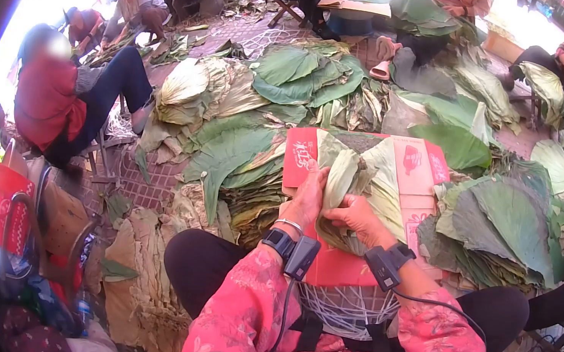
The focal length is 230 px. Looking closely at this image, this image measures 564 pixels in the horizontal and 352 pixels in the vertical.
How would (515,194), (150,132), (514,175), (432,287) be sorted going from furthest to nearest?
(150,132), (514,175), (515,194), (432,287)

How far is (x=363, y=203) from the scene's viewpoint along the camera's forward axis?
409 mm

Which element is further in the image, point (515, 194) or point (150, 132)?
point (150, 132)

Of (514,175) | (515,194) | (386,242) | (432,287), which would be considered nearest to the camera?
(432,287)

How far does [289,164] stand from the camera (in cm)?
57.4

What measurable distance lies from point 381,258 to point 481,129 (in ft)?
2.302

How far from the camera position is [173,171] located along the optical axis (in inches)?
37.07

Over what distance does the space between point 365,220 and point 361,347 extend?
0.761 feet

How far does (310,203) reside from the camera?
0.420m

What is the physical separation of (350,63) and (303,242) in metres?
0.921

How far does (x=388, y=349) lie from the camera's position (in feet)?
0.930

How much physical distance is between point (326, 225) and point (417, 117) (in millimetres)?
601

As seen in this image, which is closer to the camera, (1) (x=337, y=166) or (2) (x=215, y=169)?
(1) (x=337, y=166)

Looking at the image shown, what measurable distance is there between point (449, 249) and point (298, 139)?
0.473m

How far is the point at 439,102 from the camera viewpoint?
0.822 metres

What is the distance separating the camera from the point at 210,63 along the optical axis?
3.317ft

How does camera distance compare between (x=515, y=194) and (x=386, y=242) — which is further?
(x=515, y=194)

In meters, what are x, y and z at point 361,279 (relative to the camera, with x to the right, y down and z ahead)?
(0.165, 0.221, 0.442)

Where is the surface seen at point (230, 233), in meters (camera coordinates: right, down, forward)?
(-0.150, 0.160, 0.645)

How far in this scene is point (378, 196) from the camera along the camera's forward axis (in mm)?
486

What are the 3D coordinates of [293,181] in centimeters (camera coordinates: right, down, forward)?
(2.7, 1.4, 55.8)

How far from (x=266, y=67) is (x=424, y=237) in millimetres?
1038

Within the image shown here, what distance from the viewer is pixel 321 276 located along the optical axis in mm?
455
